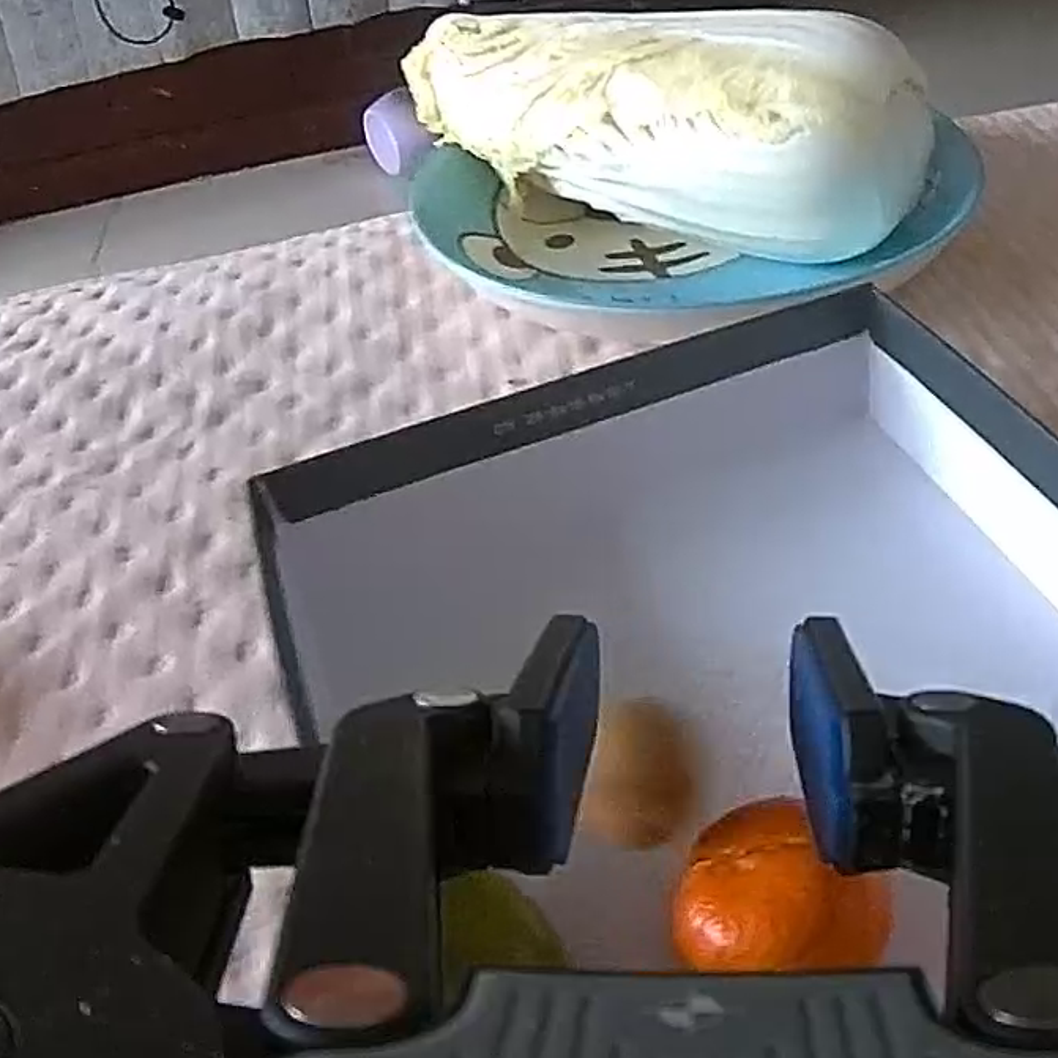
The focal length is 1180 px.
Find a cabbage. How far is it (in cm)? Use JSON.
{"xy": [773, 133], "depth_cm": 36.4}
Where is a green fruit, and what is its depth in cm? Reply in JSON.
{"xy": [492, 929], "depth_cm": 18.7}
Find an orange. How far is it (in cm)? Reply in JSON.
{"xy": [756, 901], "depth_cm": 18.0}
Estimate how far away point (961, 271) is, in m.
0.407
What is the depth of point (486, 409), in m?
0.287
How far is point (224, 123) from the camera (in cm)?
158.9
